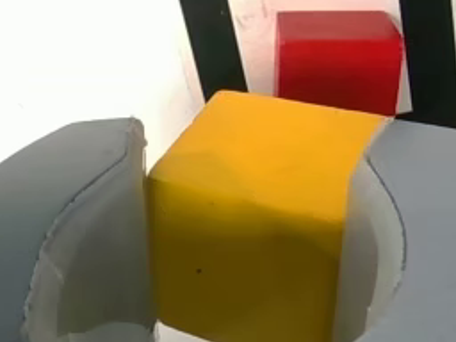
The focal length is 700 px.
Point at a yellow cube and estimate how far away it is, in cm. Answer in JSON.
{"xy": [257, 227], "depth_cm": 11.4}
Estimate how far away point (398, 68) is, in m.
0.23
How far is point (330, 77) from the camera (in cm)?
23.3
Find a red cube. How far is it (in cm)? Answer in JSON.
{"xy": [337, 61], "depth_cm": 23.1}
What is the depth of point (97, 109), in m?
0.29
